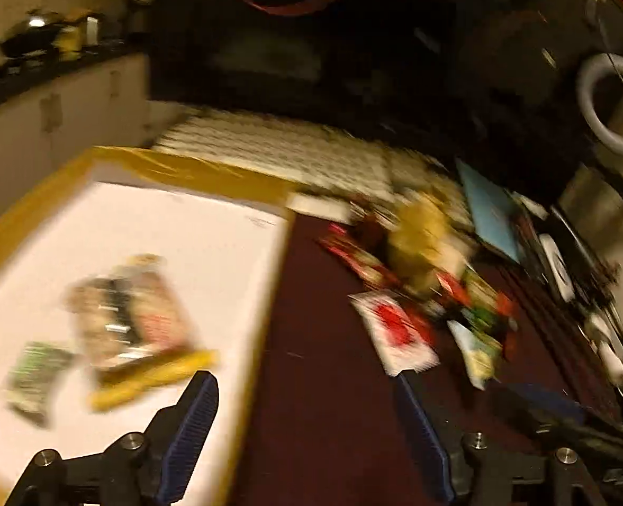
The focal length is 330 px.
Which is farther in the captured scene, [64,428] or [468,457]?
[64,428]

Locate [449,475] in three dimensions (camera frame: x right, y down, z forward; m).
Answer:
(0.033, 0.052, 0.059)

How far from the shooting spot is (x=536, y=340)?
0.914 ft

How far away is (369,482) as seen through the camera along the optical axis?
5.85 inches

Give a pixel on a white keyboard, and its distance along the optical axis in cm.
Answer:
(279,150), 38.0 cm

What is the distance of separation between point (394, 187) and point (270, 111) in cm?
20.2

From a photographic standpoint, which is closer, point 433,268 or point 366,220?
point 433,268

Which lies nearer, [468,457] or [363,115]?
[468,457]

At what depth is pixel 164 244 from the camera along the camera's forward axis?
10.18 inches

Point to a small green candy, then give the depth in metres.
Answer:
[35, 373], 0.137 metres

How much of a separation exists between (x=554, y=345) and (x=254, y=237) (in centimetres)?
33.6

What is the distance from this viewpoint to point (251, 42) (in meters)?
0.358

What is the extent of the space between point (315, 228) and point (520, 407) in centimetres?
24.6

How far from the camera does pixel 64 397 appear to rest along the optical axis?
137 mm

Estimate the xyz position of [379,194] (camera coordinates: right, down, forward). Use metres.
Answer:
(0.078, -0.069, 0.369)

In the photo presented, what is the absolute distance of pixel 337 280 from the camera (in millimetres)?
275

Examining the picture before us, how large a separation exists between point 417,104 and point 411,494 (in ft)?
1.463

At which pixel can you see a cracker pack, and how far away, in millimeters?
[129, 313], 173 millimeters

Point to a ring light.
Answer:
(620, 101)

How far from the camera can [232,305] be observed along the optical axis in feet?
0.742

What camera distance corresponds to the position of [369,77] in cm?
38.7
